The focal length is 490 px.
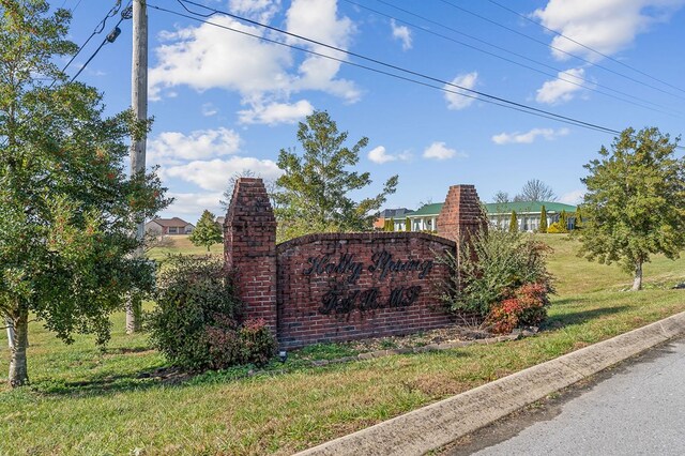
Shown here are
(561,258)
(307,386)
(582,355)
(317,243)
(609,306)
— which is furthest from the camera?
(561,258)

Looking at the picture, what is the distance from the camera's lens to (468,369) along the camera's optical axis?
6195 mm

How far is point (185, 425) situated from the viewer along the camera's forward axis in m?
4.41

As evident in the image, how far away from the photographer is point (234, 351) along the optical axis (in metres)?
7.04

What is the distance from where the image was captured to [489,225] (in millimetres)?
10328

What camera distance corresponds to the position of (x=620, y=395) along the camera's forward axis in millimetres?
5598

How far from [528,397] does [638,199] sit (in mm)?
16877

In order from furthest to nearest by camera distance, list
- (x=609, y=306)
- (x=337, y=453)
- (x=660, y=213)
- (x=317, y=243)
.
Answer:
(x=660, y=213), (x=609, y=306), (x=317, y=243), (x=337, y=453)

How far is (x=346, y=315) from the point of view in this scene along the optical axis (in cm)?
910

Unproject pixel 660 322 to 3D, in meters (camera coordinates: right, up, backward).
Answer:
(6.07, -1.81, -9.38)

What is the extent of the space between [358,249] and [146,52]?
295 inches

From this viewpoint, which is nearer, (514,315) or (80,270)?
(80,270)

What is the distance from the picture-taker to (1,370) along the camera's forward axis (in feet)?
30.2

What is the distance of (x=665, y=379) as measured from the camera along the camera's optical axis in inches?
245

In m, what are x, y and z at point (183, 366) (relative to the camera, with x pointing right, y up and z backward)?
(-2.35, -2.05, -7.28)

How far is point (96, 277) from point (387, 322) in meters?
5.27

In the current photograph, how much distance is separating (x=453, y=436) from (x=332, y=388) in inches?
63.3

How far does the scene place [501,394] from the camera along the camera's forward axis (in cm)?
534

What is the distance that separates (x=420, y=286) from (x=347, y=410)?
5.53m

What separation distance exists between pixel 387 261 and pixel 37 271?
19.1ft

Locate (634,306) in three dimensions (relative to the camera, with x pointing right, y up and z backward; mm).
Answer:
(7259, -1958, -12242)

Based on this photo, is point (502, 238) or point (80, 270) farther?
point (502, 238)

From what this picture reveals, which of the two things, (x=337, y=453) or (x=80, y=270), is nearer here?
(x=337, y=453)
